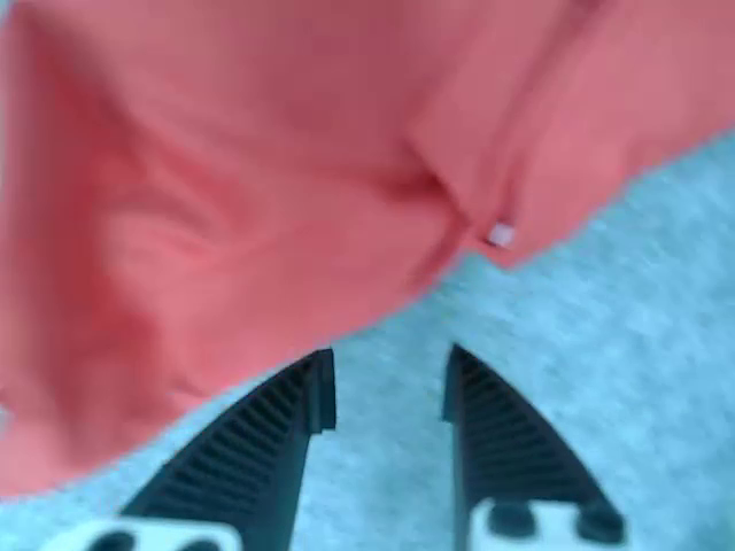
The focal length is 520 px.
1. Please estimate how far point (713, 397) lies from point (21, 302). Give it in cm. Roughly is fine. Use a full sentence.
The actual distance between point (713, 397) and point (21, 302) is close to 27 centimetres.
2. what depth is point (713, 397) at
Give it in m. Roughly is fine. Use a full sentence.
The z-distance from the camera to point (713, 397) is 0.21 metres.
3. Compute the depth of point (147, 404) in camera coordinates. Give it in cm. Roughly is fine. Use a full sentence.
From the lens, point (147, 404) is about 20 centimetres away.
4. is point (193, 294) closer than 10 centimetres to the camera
no
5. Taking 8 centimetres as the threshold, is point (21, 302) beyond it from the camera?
yes
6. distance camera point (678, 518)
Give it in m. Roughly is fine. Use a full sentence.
Point (678, 518) sits 0.22 metres from the camera.
